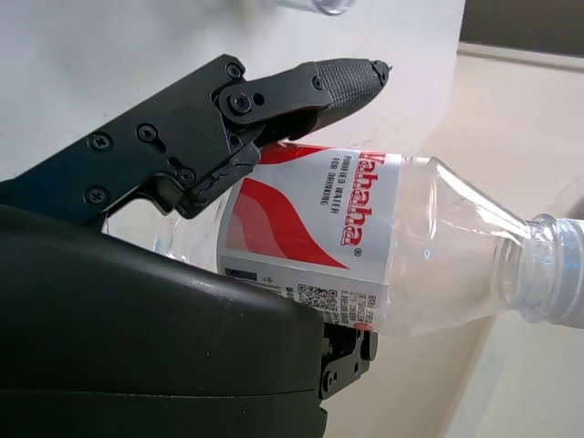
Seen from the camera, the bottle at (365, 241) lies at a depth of 9.2 centimetres.
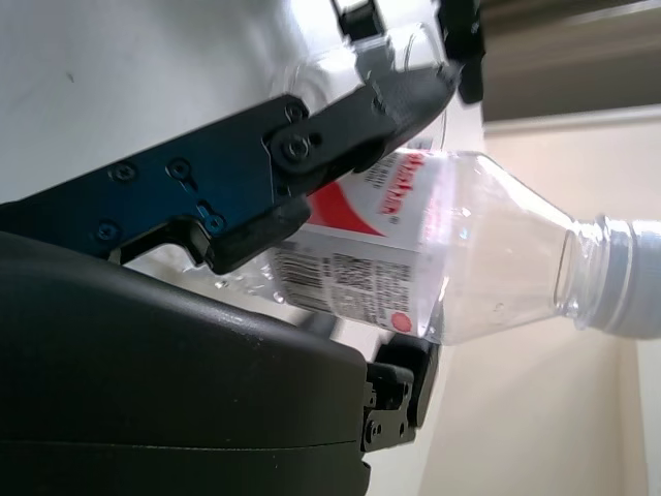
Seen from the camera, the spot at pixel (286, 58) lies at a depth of 23.8 centimetres.
